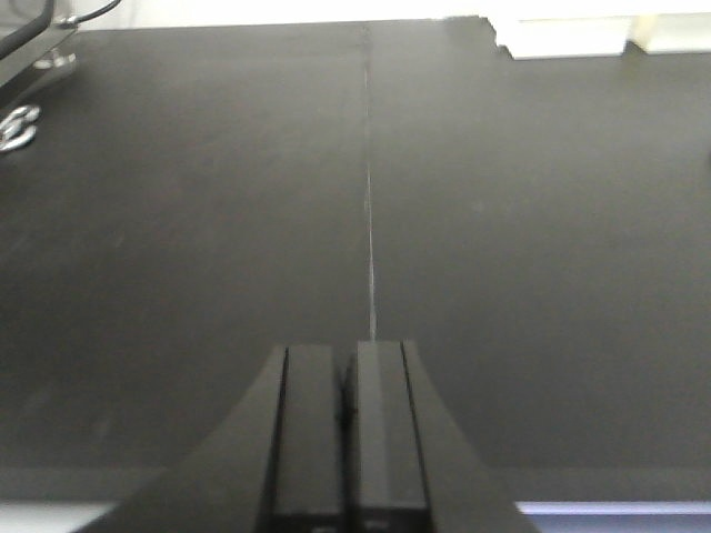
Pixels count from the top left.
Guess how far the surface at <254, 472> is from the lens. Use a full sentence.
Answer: The distance between the lens and the surface at <254, 472> is 75 mm.
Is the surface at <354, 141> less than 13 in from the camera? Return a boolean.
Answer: false
